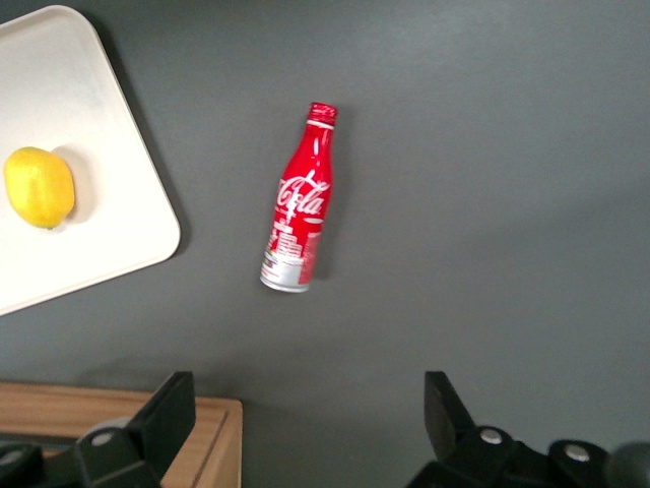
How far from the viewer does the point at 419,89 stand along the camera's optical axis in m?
0.398

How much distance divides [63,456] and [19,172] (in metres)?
0.376

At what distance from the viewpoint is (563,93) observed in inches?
15.64

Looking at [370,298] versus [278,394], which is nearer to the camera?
[370,298]

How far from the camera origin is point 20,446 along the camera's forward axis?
94mm

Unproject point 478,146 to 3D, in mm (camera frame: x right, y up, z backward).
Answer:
(157, 102, -410)

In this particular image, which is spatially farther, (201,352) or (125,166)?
(201,352)

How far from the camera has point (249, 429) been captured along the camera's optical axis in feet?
1.599

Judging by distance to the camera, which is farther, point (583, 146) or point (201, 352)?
point (201, 352)

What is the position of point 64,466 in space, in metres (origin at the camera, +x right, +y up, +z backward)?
(-0.065, -0.054, -0.094)

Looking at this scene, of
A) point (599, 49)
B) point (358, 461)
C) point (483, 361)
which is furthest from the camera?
point (358, 461)

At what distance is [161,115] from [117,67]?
0.064 m

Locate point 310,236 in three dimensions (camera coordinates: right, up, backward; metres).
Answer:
(-0.019, 0.008, -0.388)

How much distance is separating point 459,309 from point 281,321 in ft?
0.674

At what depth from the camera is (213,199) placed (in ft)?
1.394

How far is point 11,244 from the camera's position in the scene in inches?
17.24

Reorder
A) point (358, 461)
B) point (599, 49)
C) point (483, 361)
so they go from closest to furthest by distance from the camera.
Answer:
point (599, 49), point (483, 361), point (358, 461)

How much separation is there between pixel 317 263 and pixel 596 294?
12.65 inches

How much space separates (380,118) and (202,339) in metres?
0.320

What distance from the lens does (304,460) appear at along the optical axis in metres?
0.496

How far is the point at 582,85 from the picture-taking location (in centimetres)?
39.6

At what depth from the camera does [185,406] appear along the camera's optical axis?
13.3 centimetres

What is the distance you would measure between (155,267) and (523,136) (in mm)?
425
